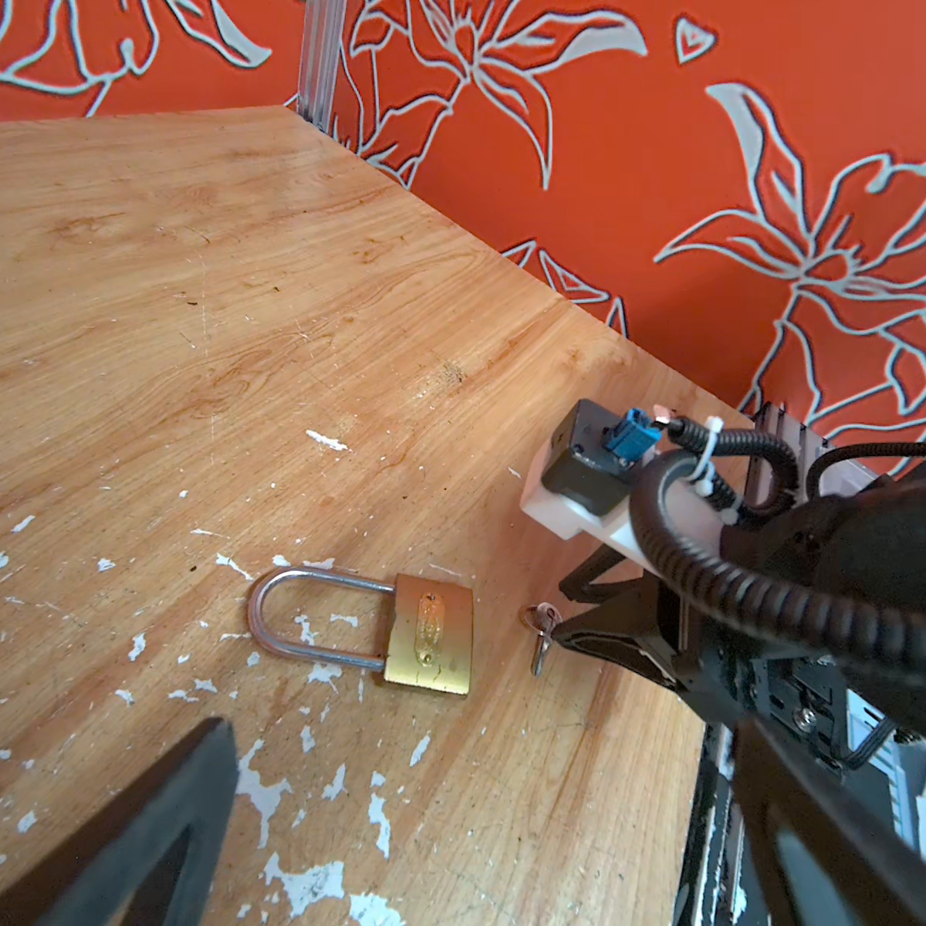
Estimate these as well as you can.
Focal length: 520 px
- side shift to align with the padlock near <430, 644>: left 2.4 cm
- tool tip to the padlock near <430, 644> along axis: 13.8 cm
